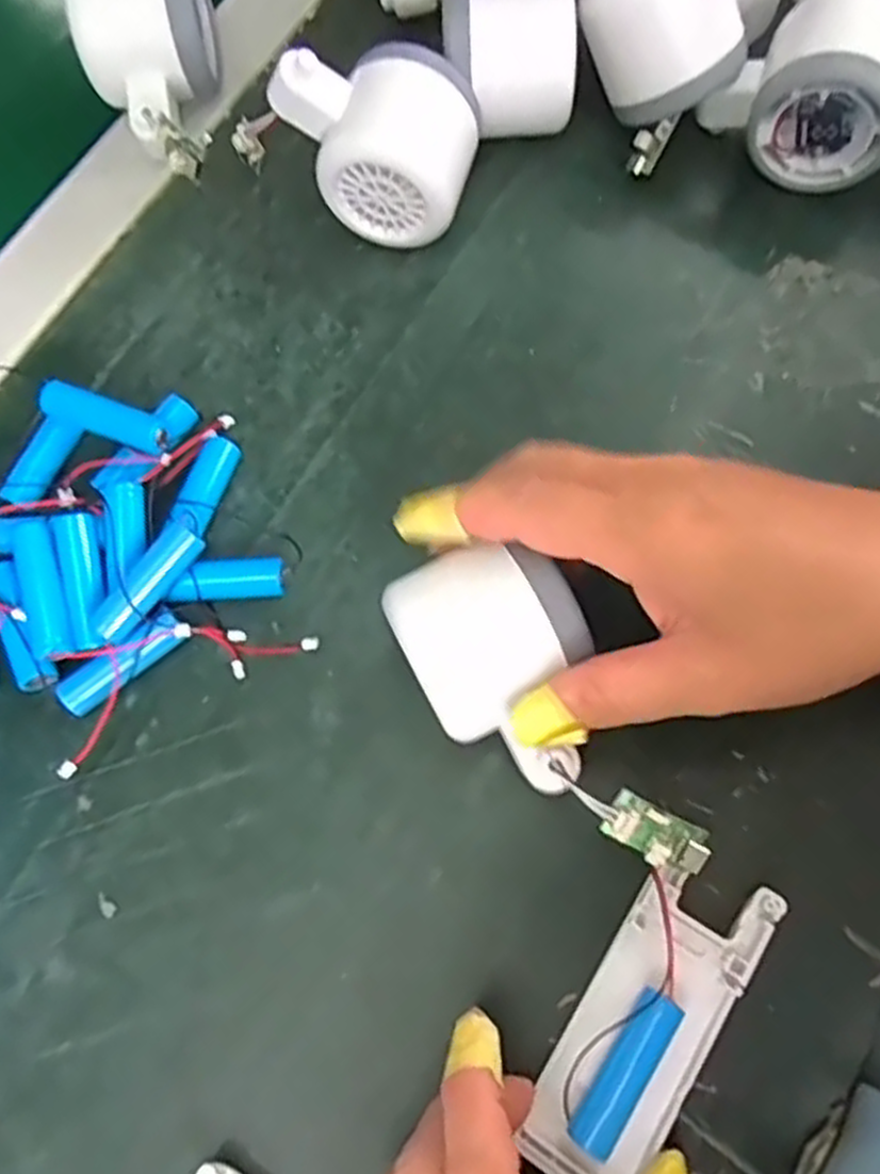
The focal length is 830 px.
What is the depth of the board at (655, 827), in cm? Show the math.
Edge pixels: (608, 809), (707, 861)
True size ≈ 3.4 cm
Size in the image = √((707 - 608)² + (861 - 809)²) = 112 px
Depth = focal length × true size / size in the image = 830 × 3.4 / 112 = 25.2 cm
